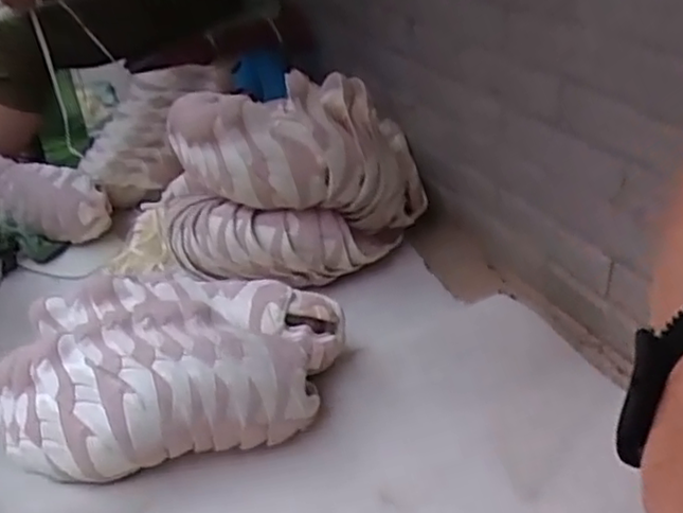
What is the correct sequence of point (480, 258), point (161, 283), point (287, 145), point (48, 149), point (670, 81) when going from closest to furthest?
point (670, 81) → point (161, 283) → point (287, 145) → point (480, 258) → point (48, 149)

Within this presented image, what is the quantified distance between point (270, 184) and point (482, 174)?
33.0cm

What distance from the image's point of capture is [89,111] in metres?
2.162

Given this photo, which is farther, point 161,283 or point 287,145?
point 287,145

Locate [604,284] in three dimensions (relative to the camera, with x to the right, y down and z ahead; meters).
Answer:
(0.352, 0.038, 0.993)

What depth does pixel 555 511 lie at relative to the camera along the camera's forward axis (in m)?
0.836

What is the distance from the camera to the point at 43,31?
1541 millimetres

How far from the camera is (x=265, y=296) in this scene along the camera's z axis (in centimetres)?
97.7

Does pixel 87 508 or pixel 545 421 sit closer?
pixel 87 508

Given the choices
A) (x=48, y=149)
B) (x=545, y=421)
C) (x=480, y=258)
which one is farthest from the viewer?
(x=48, y=149)

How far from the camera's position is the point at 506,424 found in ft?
3.025

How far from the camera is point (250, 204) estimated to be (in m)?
1.200

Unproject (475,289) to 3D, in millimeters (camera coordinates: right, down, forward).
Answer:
(230, 57, 1262)

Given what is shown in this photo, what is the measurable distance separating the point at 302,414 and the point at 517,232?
487mm

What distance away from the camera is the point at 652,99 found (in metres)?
0.845

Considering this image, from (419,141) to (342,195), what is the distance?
1.058ft

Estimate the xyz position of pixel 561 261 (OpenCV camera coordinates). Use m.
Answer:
(0.296, 0.006, 0.995)

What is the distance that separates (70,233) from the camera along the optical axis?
4.941 feet

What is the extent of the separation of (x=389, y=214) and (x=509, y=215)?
0.215 m

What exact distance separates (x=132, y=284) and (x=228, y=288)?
0.474 ft

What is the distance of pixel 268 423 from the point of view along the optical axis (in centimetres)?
86.8

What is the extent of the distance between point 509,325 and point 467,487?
0.267 meters

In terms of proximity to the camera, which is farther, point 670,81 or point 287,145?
point 287,145
